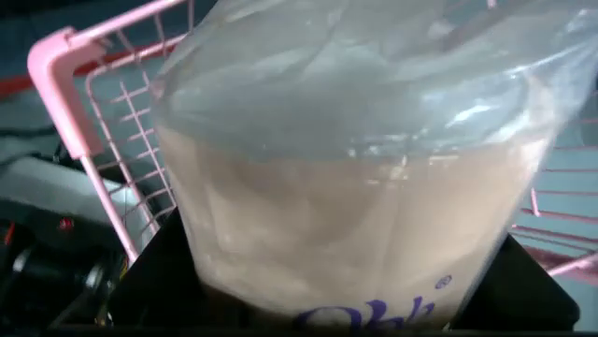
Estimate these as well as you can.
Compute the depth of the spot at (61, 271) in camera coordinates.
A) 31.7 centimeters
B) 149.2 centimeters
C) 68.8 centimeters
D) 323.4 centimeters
C
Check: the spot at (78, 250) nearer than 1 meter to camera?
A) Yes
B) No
A
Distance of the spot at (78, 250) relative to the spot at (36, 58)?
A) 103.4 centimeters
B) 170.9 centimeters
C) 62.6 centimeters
C
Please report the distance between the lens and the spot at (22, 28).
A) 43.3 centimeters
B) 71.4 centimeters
B
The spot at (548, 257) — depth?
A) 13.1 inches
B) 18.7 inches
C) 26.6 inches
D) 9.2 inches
A
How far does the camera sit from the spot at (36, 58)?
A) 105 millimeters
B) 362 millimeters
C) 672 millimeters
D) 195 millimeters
D
